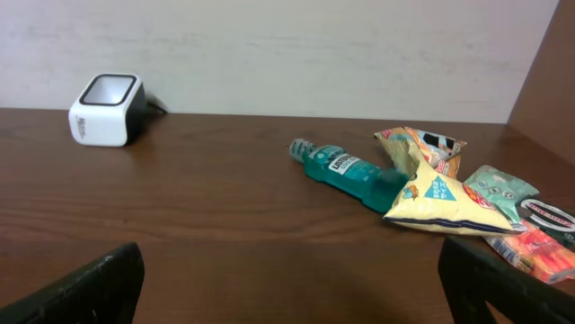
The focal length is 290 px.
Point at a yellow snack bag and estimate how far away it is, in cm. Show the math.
Position in the image: (437, 206)
Endpoints: (412, 227), (451, 178)
Span in the image = sqrt((451 - 412)**2 + (227 - 178)**2) = 63 px
Real span ~ 7.2 cm
Depth = focal length * real span / span in the image = 290 * 7.2 / 63 = 33.1 cm
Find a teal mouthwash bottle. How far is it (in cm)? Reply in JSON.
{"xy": [372, 184], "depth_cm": 37.5}
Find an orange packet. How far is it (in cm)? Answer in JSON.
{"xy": [530, 250], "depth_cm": 30.3}
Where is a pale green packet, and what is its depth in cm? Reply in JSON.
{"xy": [501, 188], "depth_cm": 37.7}
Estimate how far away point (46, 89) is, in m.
0.560
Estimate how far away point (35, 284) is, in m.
0.262
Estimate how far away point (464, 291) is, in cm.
8.6
